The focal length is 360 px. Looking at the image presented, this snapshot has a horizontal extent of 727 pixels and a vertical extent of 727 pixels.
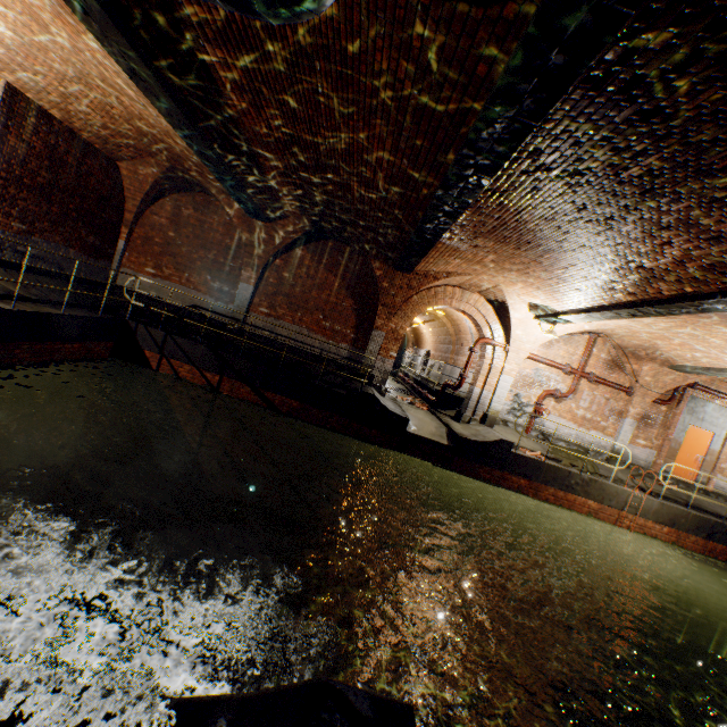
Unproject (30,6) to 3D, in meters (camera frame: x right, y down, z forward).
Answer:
(-4.95, -5.31, 5.40)

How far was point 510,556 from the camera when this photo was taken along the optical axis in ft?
38.4

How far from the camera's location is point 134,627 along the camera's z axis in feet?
24.4

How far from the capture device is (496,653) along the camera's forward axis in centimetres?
980

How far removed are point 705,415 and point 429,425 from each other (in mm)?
10768

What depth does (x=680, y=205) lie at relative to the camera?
480cm

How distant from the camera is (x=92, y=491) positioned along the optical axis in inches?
402

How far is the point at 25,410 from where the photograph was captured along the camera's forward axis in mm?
8406

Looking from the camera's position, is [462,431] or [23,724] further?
[462,431]

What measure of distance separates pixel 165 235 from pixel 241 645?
12.6 m

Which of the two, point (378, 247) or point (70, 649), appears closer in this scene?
point (70, 649)

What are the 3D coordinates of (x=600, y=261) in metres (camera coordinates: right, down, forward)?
(4.69, -2.01, 7.20)

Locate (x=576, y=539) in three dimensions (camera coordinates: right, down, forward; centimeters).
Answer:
(686, 565, 1171)

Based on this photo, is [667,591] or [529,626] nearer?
[529,626]

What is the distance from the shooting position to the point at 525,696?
892 cm

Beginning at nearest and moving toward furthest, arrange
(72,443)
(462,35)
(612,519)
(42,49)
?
(462,35) → (42,49) → (72,443) → (612,519)

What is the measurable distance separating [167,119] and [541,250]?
25.2 ft

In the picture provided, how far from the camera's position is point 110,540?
9.10 metres

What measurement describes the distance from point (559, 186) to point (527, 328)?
8.22 meters

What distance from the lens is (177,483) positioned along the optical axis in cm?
1109

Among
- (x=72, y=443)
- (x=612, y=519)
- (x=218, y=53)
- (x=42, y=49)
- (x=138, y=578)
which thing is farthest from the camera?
(x=612, y=519)

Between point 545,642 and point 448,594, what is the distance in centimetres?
303

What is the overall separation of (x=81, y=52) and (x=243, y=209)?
510 cm
